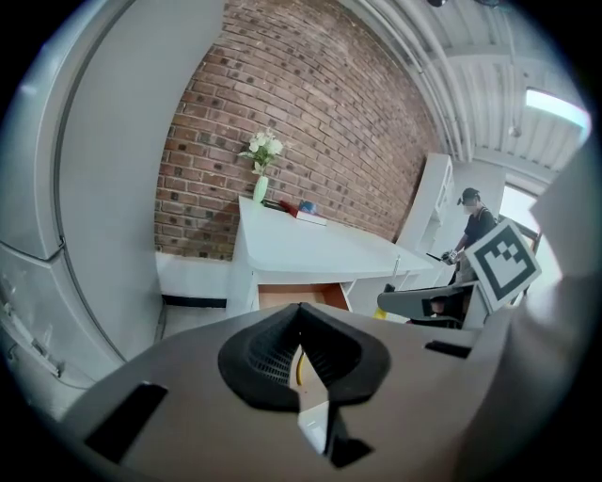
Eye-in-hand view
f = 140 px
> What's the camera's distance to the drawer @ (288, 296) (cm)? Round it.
Roughly 45 centimeters from the viewpoint.
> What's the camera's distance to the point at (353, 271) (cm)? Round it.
Roughly 29 centimeters from the viewpoint.
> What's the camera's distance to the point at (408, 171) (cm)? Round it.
Roughly 125 centimeters from the viewpoint.
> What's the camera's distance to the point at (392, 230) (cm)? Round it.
Roughly 153 centimeters from the viewpoint.
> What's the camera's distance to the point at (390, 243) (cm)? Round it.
Roughly 109 centimeters from the viewpoint.
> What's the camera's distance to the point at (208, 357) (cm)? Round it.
Roughly 4 centimeters from the viewpoint.
